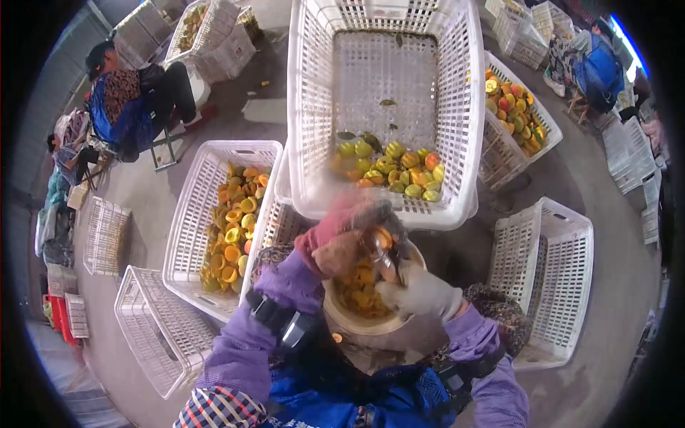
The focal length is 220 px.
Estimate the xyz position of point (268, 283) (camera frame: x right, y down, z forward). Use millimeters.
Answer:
(-93, 85, 261)

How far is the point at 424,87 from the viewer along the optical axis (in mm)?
526

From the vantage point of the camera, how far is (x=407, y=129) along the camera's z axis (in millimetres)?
590

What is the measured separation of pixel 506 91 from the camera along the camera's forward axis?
1.693 ft

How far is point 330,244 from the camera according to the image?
26.3 centimetres

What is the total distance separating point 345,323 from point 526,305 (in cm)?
48.5

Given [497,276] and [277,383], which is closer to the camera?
[277,383]

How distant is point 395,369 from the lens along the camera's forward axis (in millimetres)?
360

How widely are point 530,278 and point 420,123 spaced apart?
21.25 inches

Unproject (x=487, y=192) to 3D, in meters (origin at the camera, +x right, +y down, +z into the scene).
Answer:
(0.590, -0.101, 0.738)

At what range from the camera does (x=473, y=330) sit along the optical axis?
0.23 meters

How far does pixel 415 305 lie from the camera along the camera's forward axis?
0.26m

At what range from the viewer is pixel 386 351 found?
646 mm

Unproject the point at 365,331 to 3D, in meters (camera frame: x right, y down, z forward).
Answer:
(0.058, 0.273, 0.471)

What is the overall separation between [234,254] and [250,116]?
2.508 ft

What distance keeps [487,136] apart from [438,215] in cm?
45.6

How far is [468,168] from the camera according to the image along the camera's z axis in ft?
1.18

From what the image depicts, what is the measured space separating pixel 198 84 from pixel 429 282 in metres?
1.47

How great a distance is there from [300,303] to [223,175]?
0.71 metres
